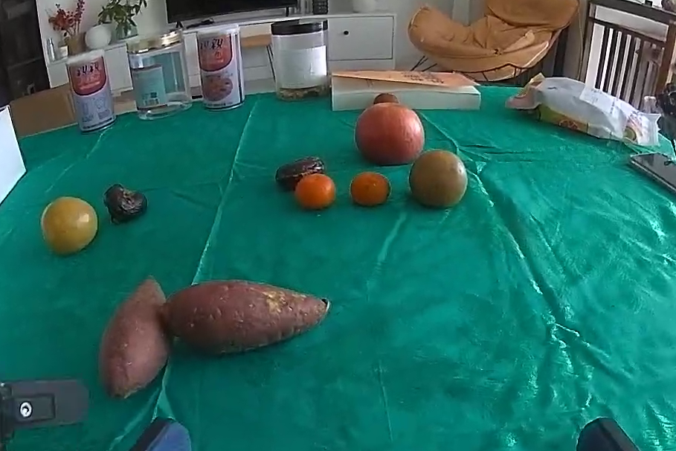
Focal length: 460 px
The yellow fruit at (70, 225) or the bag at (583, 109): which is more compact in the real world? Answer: yellow fruit
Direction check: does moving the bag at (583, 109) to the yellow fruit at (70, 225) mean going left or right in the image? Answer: left
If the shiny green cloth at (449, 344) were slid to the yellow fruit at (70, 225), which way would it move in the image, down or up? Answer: up
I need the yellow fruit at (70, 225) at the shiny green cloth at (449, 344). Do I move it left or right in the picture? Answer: right
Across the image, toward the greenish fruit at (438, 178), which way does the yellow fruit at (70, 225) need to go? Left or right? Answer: right
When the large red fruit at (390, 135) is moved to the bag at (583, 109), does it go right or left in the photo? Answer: right
